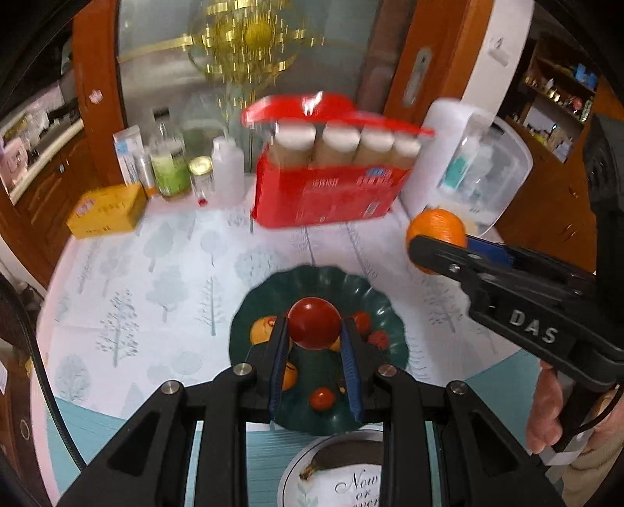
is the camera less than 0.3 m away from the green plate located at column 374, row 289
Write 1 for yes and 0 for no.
0

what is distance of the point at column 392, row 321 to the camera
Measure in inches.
13.1 in

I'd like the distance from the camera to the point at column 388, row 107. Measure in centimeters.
44.7 cm

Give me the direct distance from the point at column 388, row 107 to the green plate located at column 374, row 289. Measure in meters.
0.419 m

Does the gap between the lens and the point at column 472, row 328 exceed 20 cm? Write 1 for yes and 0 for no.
1

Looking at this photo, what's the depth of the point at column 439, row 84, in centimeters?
38.0 cm

